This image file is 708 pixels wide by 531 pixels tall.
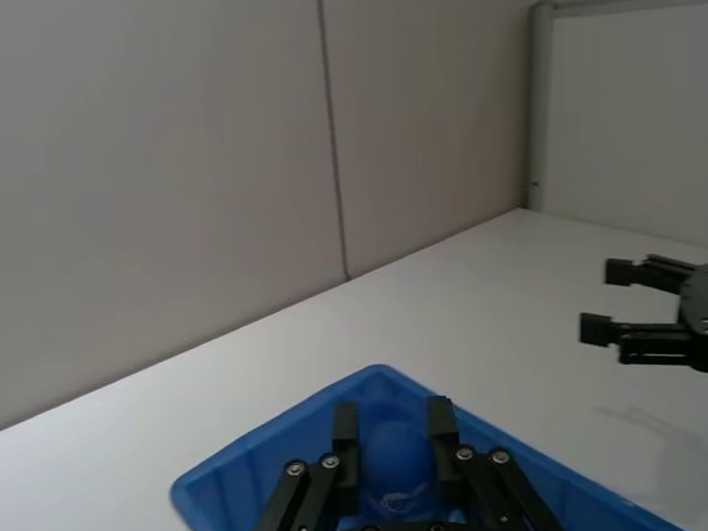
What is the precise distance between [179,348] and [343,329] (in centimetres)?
18.2

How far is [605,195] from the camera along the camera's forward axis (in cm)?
82.6

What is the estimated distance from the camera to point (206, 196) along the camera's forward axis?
1.777 feet

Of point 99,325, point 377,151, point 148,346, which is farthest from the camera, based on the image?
point 377,151

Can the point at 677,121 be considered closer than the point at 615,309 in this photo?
No

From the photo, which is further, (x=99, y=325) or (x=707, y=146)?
(x=707, y=146)

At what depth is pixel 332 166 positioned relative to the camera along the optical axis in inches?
25.23

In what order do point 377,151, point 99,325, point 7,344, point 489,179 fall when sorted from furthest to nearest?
point 489,179
point 377,151
point 99,325
point 7,344

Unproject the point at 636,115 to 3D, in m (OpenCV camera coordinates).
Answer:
(0.431, -0.229, 0.752)

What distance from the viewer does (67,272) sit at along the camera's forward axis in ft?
1.546

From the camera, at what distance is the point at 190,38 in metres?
0.489

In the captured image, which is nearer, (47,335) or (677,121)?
(47,335)

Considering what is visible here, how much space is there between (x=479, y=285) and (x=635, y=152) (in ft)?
1.159

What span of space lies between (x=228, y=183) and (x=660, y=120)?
630mm

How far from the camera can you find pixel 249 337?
584 mm

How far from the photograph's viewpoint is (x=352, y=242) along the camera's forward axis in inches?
27.48

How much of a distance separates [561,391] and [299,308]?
31.4 centimetres

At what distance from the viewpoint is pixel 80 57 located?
43.4cm

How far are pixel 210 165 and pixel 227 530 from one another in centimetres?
35.2

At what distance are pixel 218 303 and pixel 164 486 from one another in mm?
231

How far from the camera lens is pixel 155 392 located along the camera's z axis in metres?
0.498

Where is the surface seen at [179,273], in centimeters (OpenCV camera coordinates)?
(-18.5, 0.9, 54.5)

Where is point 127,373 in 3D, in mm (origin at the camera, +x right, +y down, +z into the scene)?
(-235, 111, 534)
